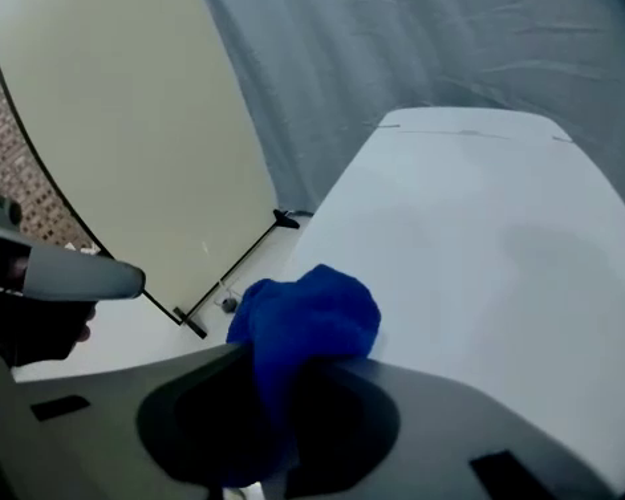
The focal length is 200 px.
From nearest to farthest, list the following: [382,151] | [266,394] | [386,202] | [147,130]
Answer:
[266,394], [386,202], [382,151], [147,130]

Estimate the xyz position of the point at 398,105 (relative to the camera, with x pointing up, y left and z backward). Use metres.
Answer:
(0.427, -0.277, -0.517)

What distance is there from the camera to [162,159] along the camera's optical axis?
0.522 metres

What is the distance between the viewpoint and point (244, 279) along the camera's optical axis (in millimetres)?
834

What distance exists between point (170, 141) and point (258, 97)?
0.456 metres

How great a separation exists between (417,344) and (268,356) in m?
0.089

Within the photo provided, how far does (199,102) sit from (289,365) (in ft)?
2.949

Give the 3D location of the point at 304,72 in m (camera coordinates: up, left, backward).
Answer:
(0.636, 0.001, -0.576)

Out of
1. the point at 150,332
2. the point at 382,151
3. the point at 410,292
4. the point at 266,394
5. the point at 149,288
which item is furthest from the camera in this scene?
the point at 150,332

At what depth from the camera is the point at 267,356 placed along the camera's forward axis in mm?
83

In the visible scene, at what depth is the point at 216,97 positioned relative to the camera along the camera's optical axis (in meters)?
0.638

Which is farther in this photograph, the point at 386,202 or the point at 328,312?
the point at 386,202

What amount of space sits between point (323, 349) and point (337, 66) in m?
0.768

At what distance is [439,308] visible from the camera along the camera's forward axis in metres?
0.124

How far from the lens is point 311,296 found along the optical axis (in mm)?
99

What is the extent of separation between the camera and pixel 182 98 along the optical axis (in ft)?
1.713

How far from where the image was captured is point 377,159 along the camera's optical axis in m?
0.282

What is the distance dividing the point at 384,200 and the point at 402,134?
8.41 inches

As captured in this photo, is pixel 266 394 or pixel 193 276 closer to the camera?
pixel 266 394

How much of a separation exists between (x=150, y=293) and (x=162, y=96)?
0.717 m

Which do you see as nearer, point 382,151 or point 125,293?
point 125,293

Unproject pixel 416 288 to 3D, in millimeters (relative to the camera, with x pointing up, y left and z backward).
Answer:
(-27, -74, -138)

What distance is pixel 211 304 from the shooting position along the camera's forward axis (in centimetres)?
74.5
